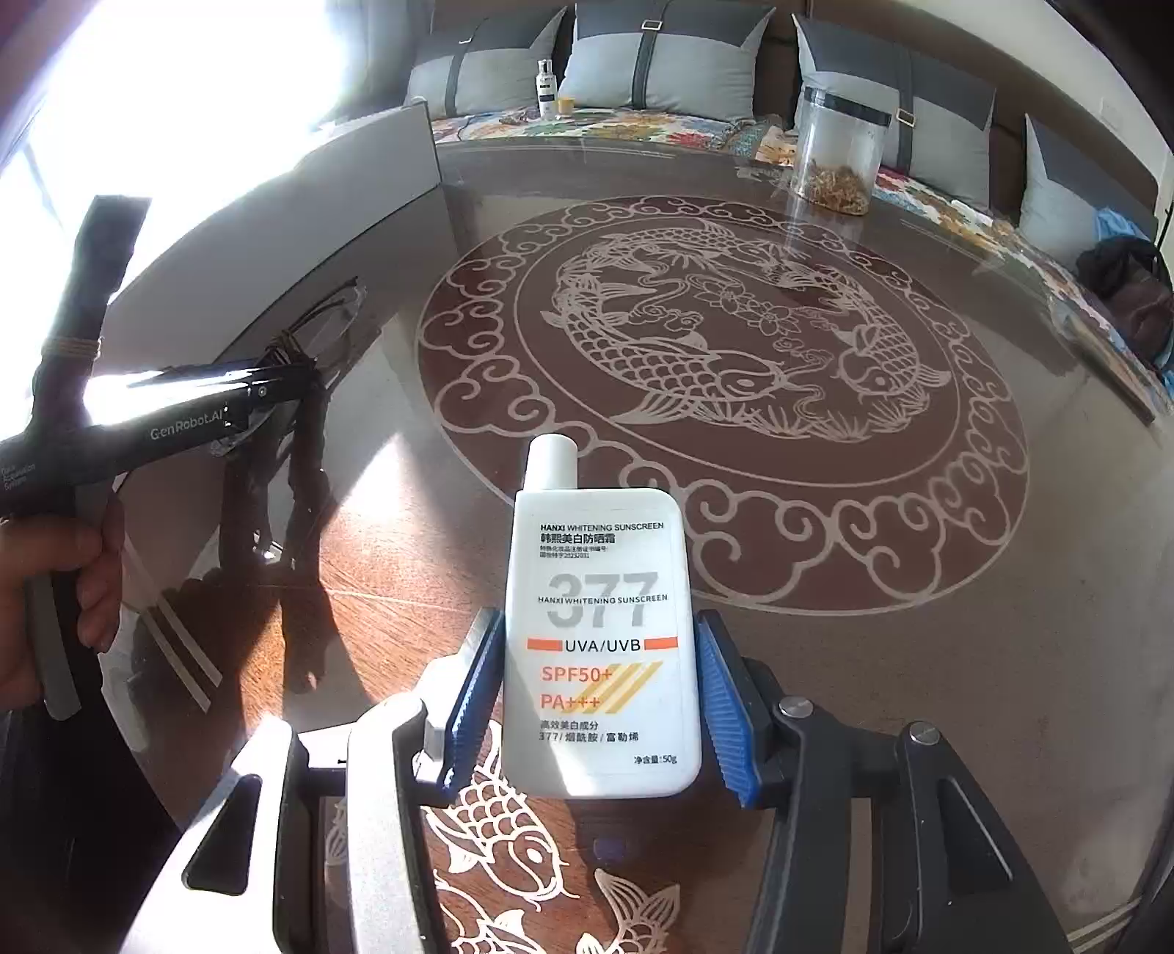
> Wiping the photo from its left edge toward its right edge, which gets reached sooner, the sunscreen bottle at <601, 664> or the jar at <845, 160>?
the sunscreen bottle
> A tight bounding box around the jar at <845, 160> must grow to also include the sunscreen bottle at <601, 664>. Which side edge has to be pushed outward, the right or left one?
left
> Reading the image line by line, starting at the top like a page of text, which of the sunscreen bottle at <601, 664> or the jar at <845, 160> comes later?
the sunscreen bottle
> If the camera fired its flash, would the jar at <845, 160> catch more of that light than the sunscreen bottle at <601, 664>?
no
